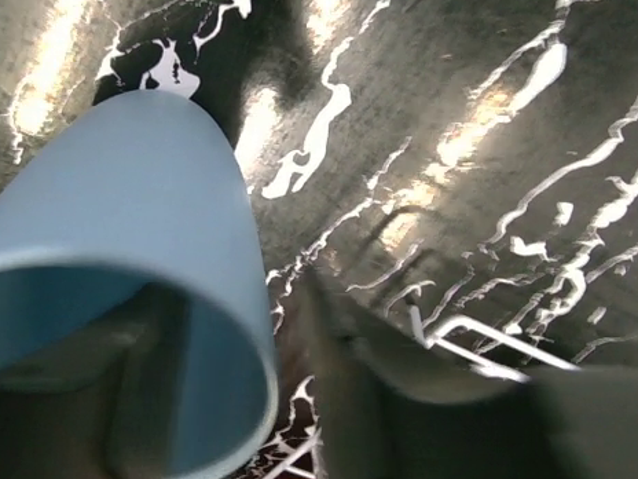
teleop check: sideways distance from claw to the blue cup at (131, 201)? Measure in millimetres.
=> Left 22 millimetres.
